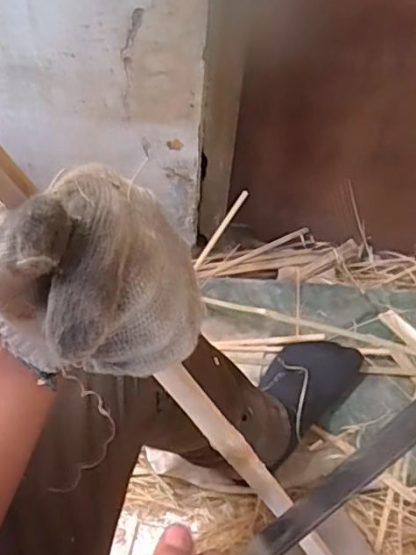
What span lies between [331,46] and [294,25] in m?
0.075

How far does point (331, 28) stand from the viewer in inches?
34.59

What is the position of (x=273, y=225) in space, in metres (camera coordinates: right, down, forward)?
(0.122, -0.108, 1.159)

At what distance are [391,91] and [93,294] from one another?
91.4 cm

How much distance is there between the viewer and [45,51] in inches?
32.61

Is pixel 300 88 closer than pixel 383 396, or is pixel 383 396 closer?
pixel 383 396

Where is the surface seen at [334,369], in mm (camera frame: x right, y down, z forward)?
(165, 126, 809)

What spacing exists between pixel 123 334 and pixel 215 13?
701mm

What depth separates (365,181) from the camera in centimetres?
108.5

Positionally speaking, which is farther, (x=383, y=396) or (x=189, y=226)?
(x=189, y=226)

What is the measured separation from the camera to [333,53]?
0.915m

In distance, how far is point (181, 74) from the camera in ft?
2.771

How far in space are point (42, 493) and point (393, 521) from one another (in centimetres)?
55.0

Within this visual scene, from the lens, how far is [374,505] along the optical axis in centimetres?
78.4

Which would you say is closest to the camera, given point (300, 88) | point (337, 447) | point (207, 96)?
point (337, 447)

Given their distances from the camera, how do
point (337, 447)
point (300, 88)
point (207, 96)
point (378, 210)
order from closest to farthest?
point (337, 447) < point (207, 96) < point (300, 88) < point (378, 210)

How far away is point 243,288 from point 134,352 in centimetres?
71.6

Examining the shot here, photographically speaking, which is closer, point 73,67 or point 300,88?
point 73,67

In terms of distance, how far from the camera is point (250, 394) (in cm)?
67.4

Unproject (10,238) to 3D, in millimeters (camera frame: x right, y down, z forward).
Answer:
(-67, -13, 175)

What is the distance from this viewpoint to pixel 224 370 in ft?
2.013

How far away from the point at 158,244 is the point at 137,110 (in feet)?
2.364

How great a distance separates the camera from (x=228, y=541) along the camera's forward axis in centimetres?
75.4
